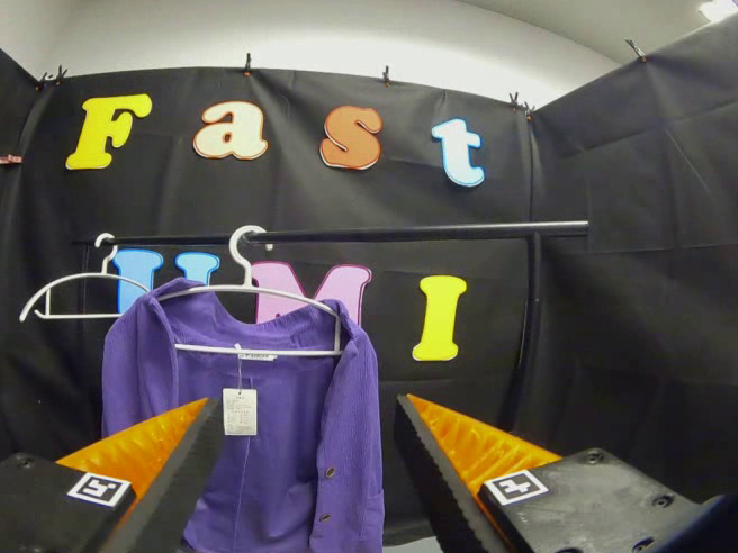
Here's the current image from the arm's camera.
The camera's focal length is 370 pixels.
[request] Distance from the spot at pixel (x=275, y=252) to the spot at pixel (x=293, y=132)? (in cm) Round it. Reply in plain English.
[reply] The straight-line distance between the spot at pixel (x=293, y=132) and the spot at pixel (x=275, y=252) is 44 cm.
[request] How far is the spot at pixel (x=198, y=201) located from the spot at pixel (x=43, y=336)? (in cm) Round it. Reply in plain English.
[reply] The distance from the spot at pixel (x=198, y=201) to the spot at pixel (x=43, y=336) is 69 cm.
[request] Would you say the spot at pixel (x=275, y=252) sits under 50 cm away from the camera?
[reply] no
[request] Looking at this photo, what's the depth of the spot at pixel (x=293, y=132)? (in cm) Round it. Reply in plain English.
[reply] In this image, the depth of the spot at pixel (x=293, y=132) is roughly 103 cm.
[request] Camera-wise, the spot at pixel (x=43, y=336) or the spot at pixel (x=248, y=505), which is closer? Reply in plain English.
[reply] Measured from the camera, the closer of the spot at pixel (x=43, y=336) and the spot at pixel (x=248, y=505) is the spot at pixel (x=248, y=505).
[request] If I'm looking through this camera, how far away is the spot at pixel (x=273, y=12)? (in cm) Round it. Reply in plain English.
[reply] The depth of the spot at pixel (x=273, y=12) is 121 cm.
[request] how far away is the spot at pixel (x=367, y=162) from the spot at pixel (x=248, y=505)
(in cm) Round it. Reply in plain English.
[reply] The distance from the spot at pixel (x=248, y=505) to the spot at pixel (x=367, y=162) is 107 cm.
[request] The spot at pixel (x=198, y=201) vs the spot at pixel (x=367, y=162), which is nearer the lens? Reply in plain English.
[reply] The nearer to the camera, of the spot at pixel (x=198, y=201) and the spot at pixel (x=367, y=162), is the spot at pixel (x=198, y=201).
